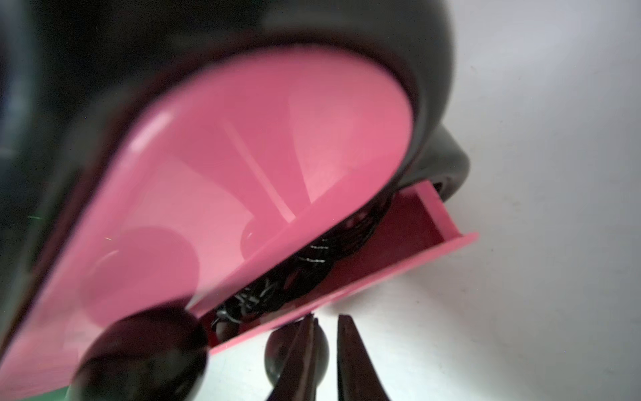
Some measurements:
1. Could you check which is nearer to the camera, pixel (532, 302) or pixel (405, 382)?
pixel (532, 302)
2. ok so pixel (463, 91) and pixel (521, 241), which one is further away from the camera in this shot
pixel (463, 91)
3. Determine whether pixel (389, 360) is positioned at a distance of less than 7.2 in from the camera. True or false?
true
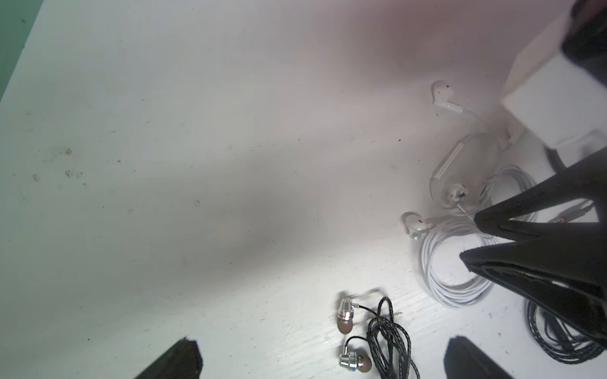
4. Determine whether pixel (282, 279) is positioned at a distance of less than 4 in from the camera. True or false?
false
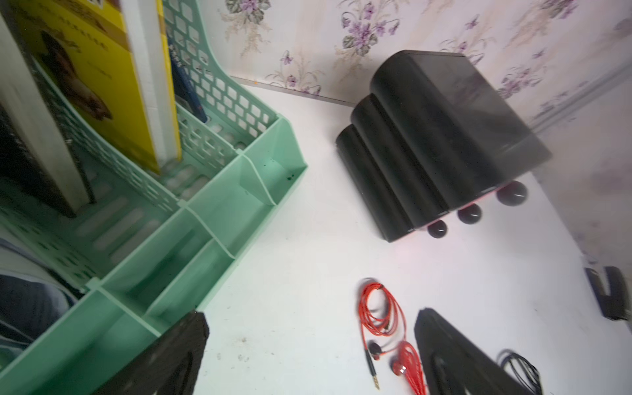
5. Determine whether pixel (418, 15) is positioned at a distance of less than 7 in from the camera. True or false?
false
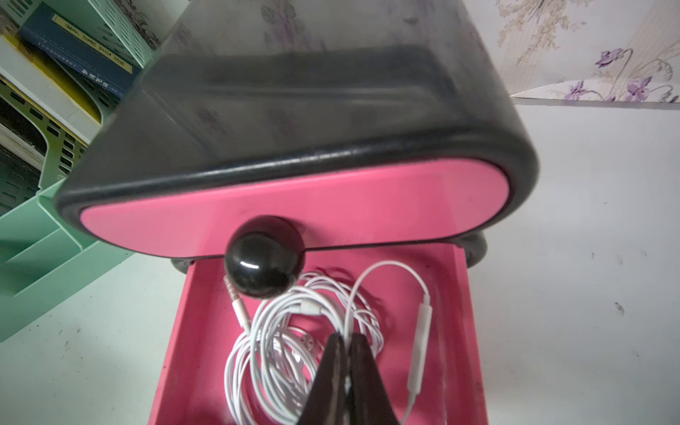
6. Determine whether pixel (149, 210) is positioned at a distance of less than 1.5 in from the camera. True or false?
false
